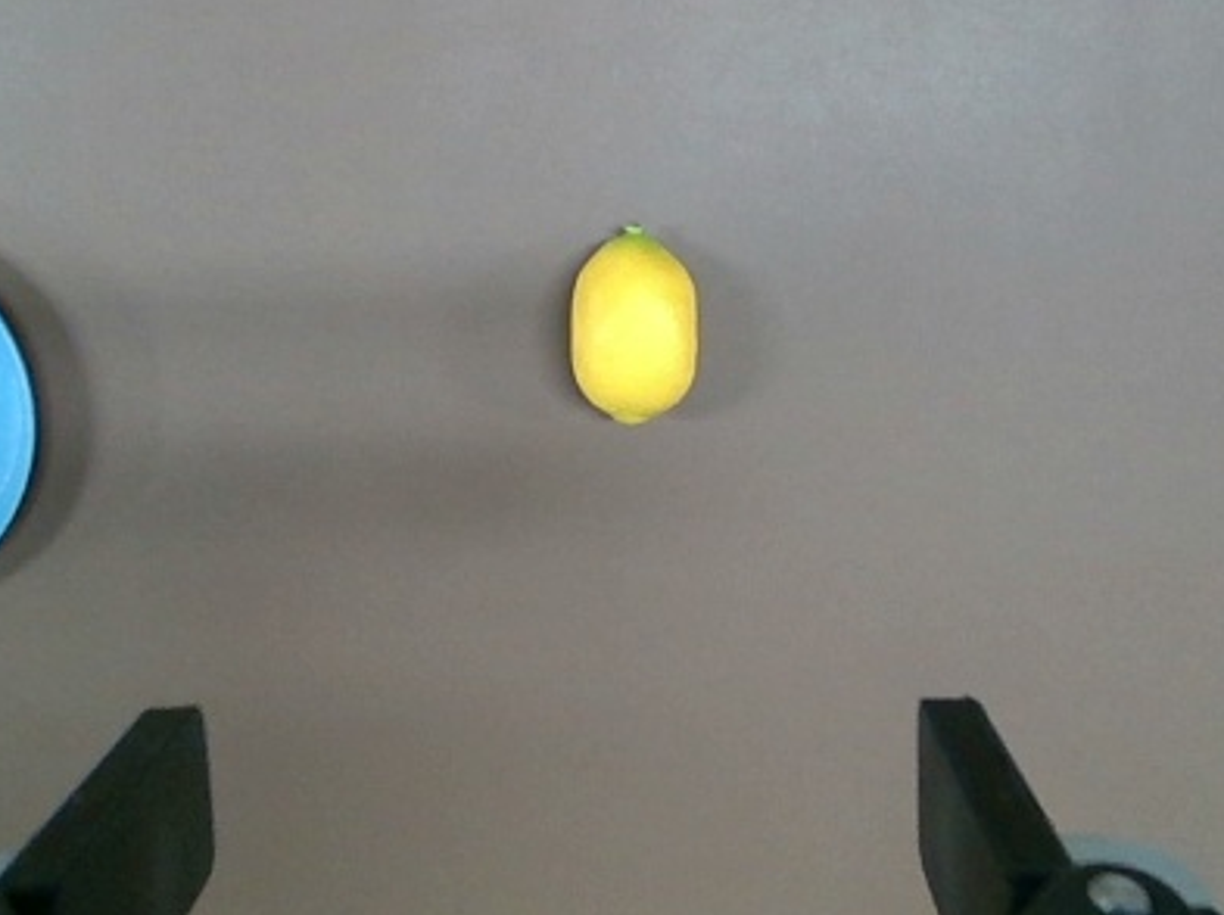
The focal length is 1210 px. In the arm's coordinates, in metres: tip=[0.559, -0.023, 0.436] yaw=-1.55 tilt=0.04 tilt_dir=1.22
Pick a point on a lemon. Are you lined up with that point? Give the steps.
Lemon: at (640, 325)
Going straight down, the gripper lands at: (645, 326)
Offset right in the image ~ -0.003 m
Offset up in the image ~ 0.000 m
Image right, in the arm's axes = (cos(yaw), sin(yaw)) = (cos(-1.55), sin(-1.55)) = (0.021, -1.000)
Image up, in the arm's axes = (-sin(yaw), cos(yaw)) = (1.000, 0.021)
Move = offset right * image right + offset up * image up = -0.003 * (0.021, -1.000) + 0.000 * (1.000, 0.021) = (0.000, 0.003) m
Goal = tip + move = (0.559, -0.023) + (0.000, 0.003) = (0.559, -0.020) m
Length of the move = sqrt(0.000**2 + 0.003**2) = 0.003 m
Lined up (within 0.02 m)? 0.003 < 0.02, so yes
